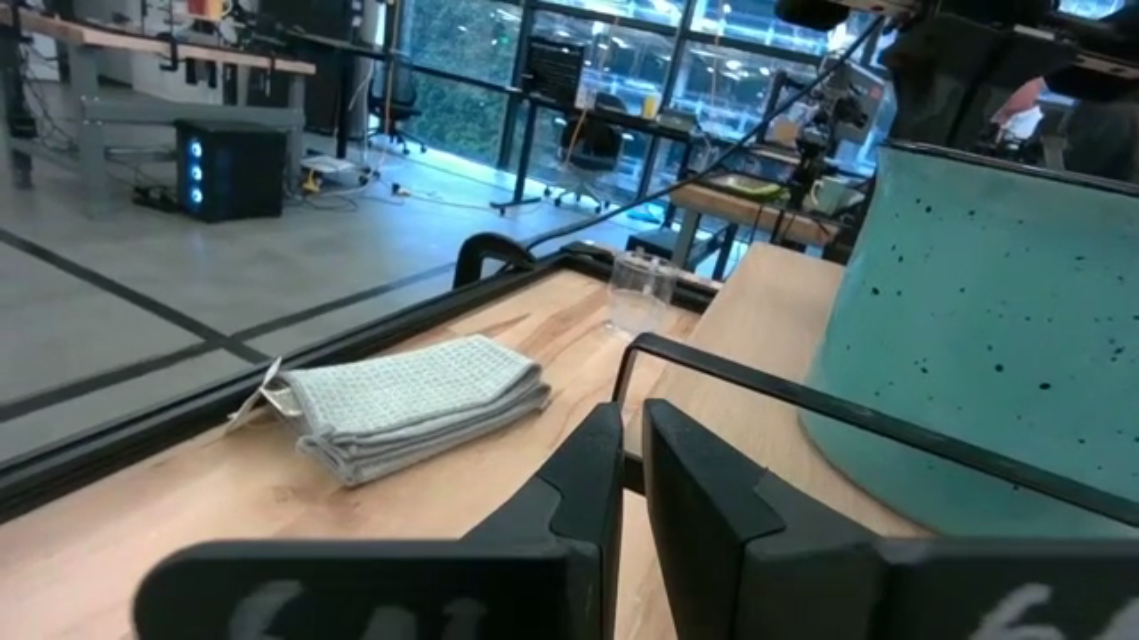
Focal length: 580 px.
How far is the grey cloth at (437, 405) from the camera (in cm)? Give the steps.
Actual span ≈ 17.6 cm
Edge pixels: (300, 433), (544, 385)
Span in the image = √((544 - 300)² + (433 - 385)²) = 249 px
Depth = focal length · actual span / span in the image = 580 · 17.6 / 249 = 41.0 cm
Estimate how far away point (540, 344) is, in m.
0.58
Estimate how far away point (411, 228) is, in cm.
377.7
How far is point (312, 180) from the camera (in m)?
3.75
